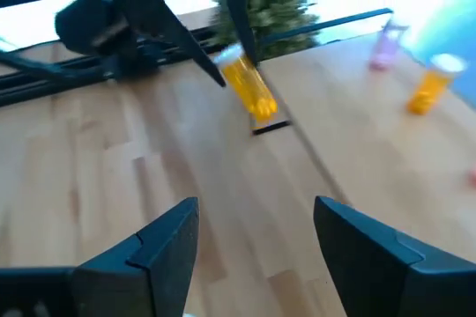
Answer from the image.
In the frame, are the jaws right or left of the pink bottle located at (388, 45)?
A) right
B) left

B

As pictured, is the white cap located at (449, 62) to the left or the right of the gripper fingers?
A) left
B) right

B

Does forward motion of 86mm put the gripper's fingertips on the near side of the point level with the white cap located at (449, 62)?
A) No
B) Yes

B

